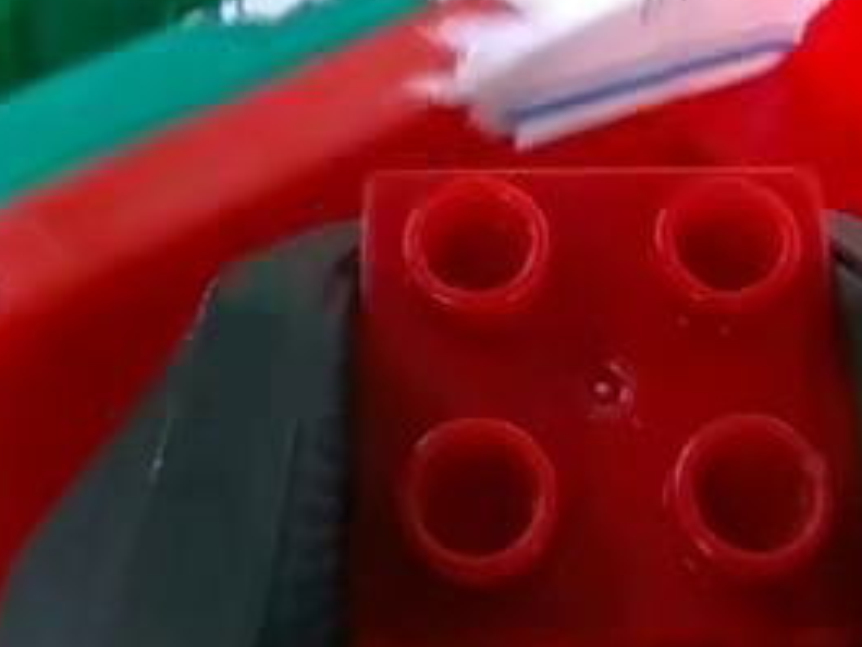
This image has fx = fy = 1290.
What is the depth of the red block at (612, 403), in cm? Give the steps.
True size ≈ 2.9 cm
Edges: (612, 171), (612, 638)
Size in pixels = 638 - 171 = 467 px
Distance from the camera = focal length · true size / size in pixels = 1290 · 2.9 / 467 = 8.0 cm
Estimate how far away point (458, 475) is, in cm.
7.7
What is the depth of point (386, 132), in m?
0.115
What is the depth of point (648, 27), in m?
0.135
